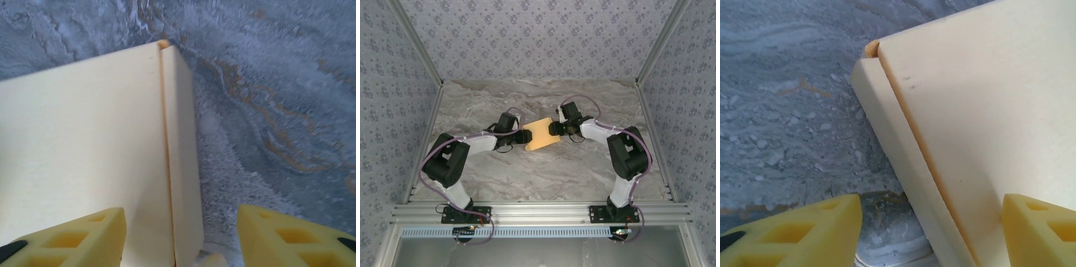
How far must I translate sideways so my jaws align with the box @ <1007, 107>? Measure in centimetres.
Answer:
Roughly 3.1 cm right.
Would the box @ <1007, 107> remain out ahead of the end effector after it moves 4 cm forward? (Y/N)
Answer:
N
